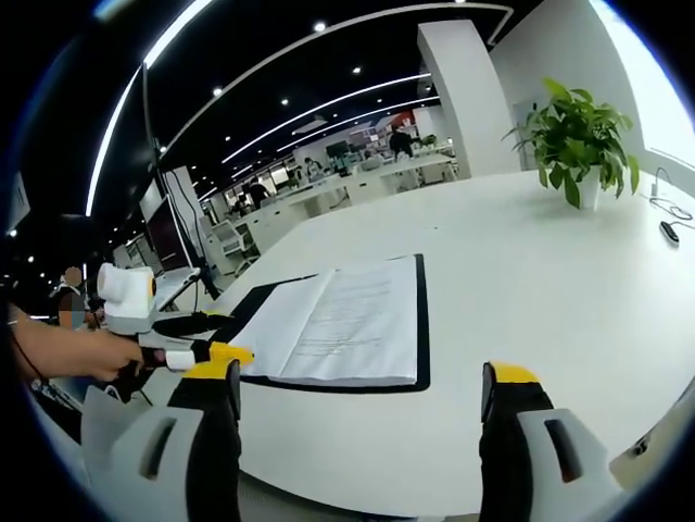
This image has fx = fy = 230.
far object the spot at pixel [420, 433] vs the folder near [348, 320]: The folder near [348, 320].
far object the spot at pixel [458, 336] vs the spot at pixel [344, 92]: The spot at pixel [344, 92].
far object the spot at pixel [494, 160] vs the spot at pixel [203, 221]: The spot at pixel [203, 221].
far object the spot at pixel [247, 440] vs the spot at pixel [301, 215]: The spot at pixel [301, 215].
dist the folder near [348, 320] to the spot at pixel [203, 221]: 12.6ft.
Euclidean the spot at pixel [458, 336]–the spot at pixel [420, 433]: 0.4ft.
